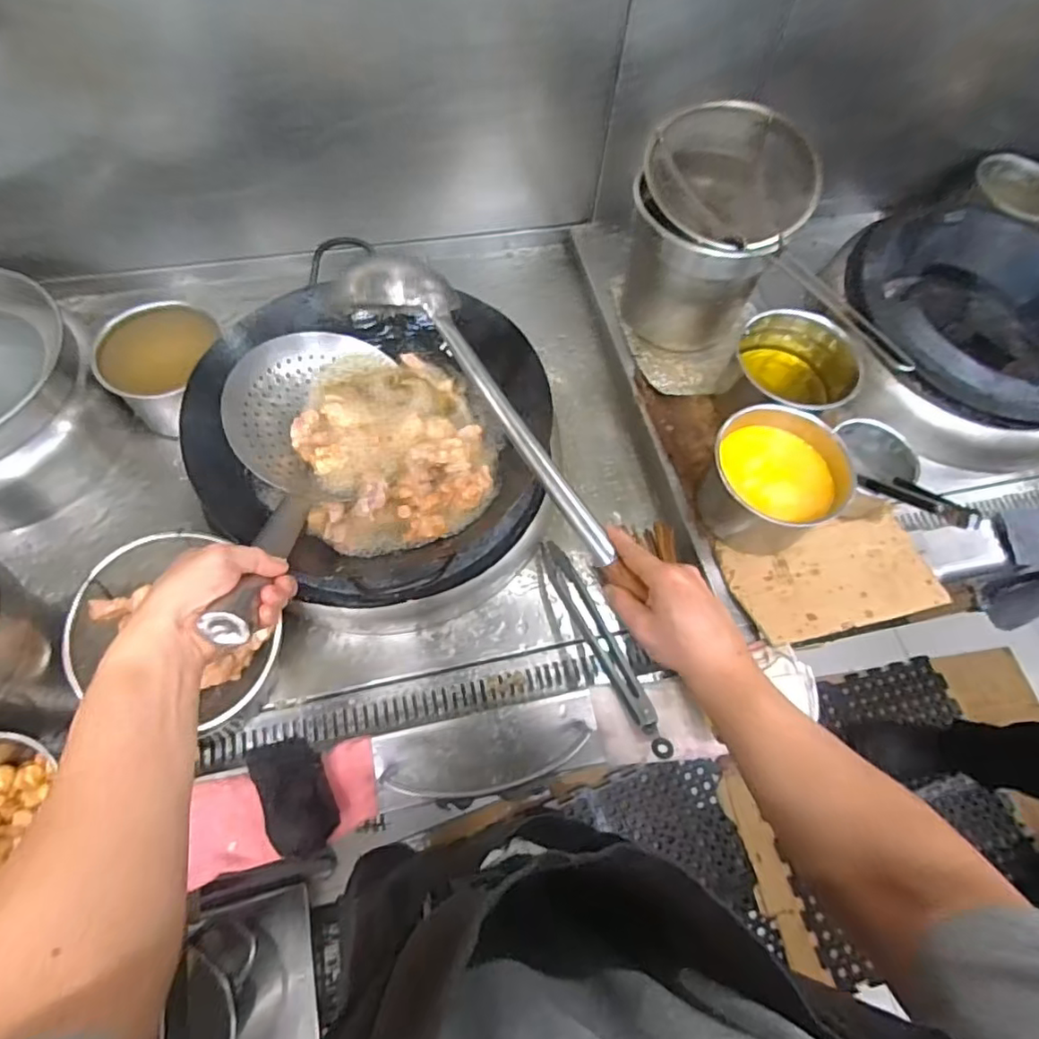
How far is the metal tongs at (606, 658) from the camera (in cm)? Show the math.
Edge pixels: (542, 543), (670, 758)
Actual span ≈ 31.5 cm
Span in the image = √((670 - 542)² + (758 - 543)²) = 250 px
Focal length ≈ 600 px
Depth = focal length · actual span / span in the image = 600 · 31.5 / 250 = 75.6 cm
